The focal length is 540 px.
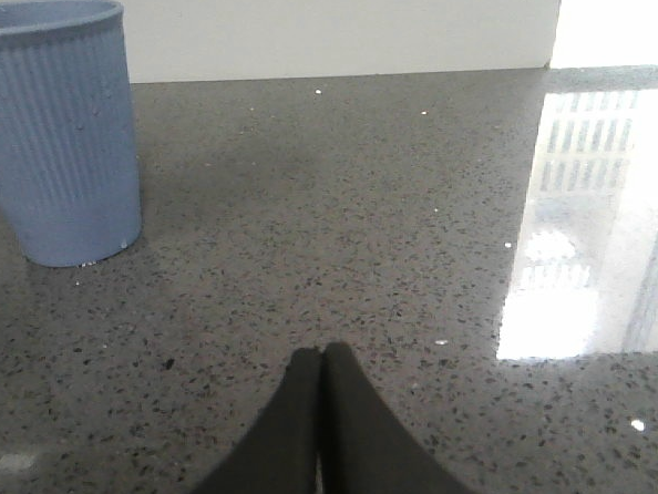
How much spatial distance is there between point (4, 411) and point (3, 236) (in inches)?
5.14

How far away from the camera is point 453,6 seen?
19.90 inches

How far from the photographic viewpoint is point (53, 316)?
0.225 m

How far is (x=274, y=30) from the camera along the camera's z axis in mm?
510

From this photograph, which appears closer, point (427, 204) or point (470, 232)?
point (470, 232)

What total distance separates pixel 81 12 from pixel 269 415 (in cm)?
24.2

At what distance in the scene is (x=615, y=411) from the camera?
0.176m

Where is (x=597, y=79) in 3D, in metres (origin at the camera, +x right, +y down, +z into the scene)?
(0.237, -0.148, 0.483)

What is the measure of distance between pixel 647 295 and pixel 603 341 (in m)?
0.041

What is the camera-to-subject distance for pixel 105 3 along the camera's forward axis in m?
0.243

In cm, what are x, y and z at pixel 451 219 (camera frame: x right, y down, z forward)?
(6.4, -1.4, 28.5)

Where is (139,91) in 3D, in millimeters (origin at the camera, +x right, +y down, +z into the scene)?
(-175, -144, 501)

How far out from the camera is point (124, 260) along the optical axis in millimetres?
258

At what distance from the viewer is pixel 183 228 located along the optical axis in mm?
285

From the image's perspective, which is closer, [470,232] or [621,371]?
[621,371]

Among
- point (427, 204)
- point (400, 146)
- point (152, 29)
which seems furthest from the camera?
point (152, 29)

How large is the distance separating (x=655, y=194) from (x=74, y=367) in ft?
0.984

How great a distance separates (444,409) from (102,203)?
0.170 m

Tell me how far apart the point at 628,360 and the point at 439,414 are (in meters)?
0.074

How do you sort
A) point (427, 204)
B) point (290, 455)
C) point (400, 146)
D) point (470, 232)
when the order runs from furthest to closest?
point (400, 146) → point (427, 204) → point (470, 232) → point (290, 455)

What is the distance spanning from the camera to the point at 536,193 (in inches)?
12.09

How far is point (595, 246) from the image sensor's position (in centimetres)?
25.9

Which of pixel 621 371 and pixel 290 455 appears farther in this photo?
pixel 621 371
